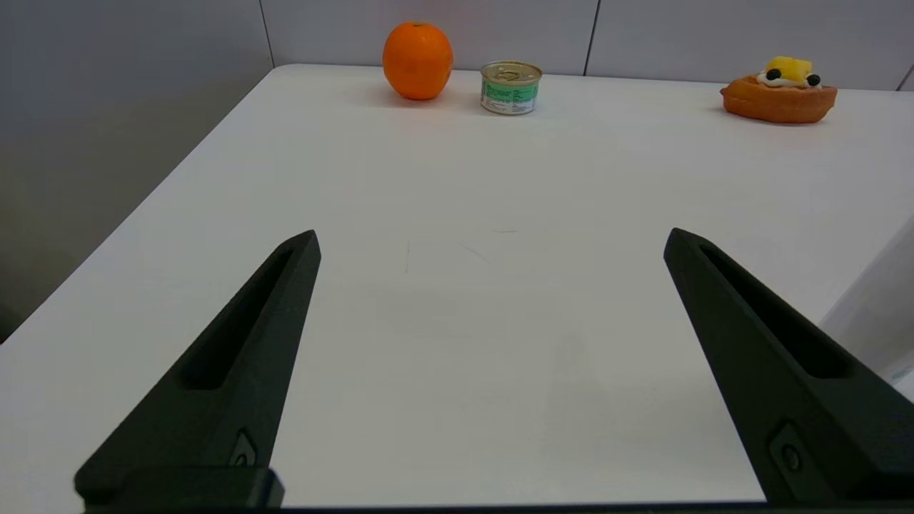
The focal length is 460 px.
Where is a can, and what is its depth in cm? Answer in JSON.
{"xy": [512, 77], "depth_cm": 47.8}
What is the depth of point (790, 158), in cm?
43.7
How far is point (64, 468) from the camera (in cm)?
19.4
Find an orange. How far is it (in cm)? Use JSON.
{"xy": [417, 47], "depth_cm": 46.4}
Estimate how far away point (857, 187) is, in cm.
40.0
